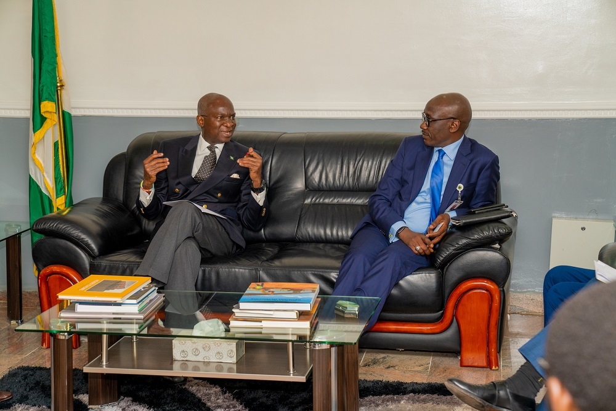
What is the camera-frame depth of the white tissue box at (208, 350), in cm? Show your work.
Edges: (172, 349), (245, 352)
Actual span across the view ≈ 25.7 cm
Span in pixels = sqrt((245 - 172)^2 + (352 - 349)^2) = 73 px
Focal length ≈ 640 px
Distance = focal length * actual span / span in pixels = 640 * 25.7 / 73 = 225.3 cm
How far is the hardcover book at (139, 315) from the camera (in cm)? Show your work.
Edges: (59, 313), (162, 301)
Actual span across the view ≈ 35.5 cm
Span in pixels = sqrt((162 - 59)^2 + (313 - 301)^2) = 104 px
Distance = focal length * actual span / span in pixels = 640 * 35.5 / 104 = 218.5 cm
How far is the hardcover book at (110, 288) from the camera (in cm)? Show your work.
Edges: (58, 297), (150, 277)
Actual span across the view ≈ 33.4 cm
Span in pixels = sqrt((150 - 58)^2 + (297 - 277)^2) = 94 px
Distance = focal length * actual span / span in pixels = 640 * 33.4 / 94 = 227.4 cm
